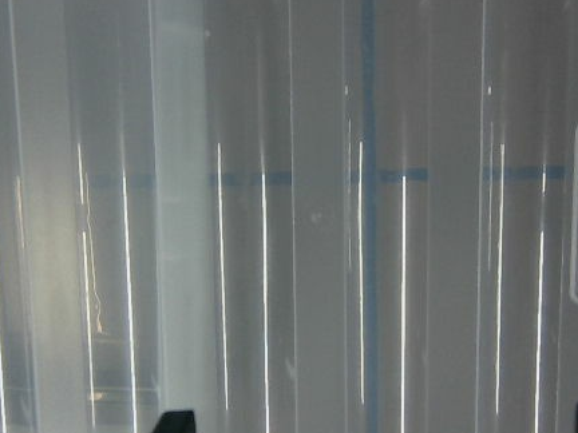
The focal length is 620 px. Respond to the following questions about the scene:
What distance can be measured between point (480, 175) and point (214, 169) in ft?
0.65

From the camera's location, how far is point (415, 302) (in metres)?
0.47

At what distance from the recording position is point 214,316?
1.580 ft

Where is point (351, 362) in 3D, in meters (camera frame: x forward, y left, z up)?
(0.483, -0.048, -0.113)

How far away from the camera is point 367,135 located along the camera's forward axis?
45.5 centimetres

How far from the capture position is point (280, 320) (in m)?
0.48

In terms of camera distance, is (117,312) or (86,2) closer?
(86,2)

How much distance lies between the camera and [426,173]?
0.46m

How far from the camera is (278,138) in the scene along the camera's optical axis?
459 mm

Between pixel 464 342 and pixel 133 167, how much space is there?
0.28 metres

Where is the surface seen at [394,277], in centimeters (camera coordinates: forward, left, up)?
(47.1, -8.0, -4.6)

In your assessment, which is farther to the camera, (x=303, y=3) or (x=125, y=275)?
(x=125, y=275)

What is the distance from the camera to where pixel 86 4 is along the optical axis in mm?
448

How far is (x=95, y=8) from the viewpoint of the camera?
0.45 metres

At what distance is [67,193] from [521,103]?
34.1 cm

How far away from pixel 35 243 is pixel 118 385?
124 millimetres

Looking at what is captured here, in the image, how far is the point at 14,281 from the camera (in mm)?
482

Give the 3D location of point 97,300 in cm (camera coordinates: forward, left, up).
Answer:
(48.2, 14.4, -6.3)

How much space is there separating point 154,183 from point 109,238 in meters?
0.05

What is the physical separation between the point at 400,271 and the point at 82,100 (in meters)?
0.27

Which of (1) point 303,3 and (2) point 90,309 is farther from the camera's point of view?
(2) point 90,309
